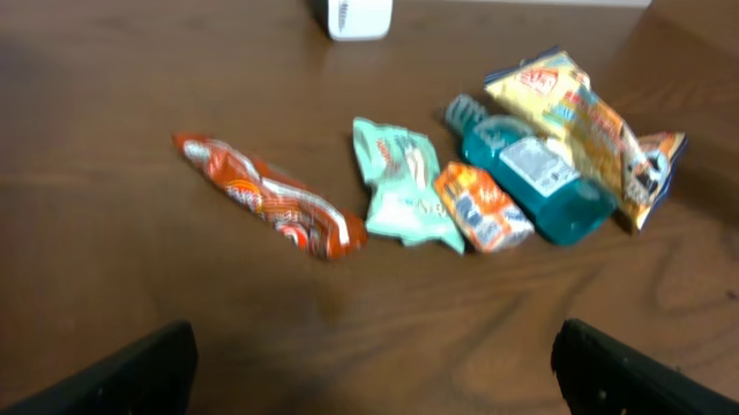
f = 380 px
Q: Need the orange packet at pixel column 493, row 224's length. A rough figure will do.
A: Roughly 8 centimeters at its longest.
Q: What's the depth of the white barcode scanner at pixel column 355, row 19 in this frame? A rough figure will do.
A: The depth is 46 centimeters.
